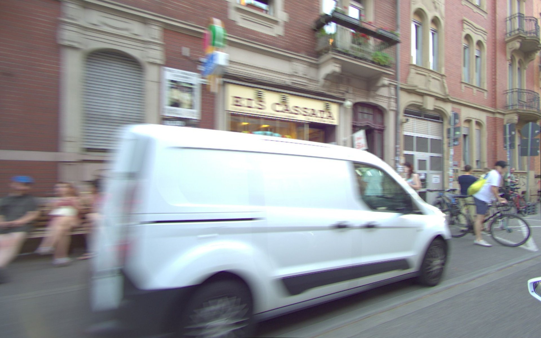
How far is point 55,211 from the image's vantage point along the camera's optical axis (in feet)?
14.6

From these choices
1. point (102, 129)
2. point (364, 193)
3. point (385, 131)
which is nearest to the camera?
point (364, 193)

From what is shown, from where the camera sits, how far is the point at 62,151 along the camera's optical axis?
493 cm

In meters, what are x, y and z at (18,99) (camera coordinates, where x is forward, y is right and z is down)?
(4.69, -4.30, -1.16)

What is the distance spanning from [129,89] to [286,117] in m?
3.71

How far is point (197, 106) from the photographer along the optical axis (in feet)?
20.4

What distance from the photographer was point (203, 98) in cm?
630

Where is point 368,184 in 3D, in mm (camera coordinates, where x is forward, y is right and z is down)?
(3021, 1046, 144)

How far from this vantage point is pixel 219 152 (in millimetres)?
2264

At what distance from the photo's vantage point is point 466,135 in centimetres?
1259

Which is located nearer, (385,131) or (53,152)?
(53,152)

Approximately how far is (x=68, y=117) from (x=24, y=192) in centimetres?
141

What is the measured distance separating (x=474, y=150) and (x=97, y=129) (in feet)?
49.3

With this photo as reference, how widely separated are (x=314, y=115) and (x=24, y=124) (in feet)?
20.8

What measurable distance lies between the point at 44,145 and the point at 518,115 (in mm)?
19346

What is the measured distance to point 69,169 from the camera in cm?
501

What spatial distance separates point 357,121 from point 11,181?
27.8 ft

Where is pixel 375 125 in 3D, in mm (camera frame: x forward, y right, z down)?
(9446, 3491, -1490)

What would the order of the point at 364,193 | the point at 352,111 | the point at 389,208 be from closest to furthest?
the point at 364,193 → the point at 389,208 → the point at 352,111

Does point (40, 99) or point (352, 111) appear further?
point (352, 111)

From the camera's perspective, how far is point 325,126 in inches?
340

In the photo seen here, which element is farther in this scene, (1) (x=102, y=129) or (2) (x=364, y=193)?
(1) (x=102, y=129)

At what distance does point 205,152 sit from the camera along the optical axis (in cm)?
218
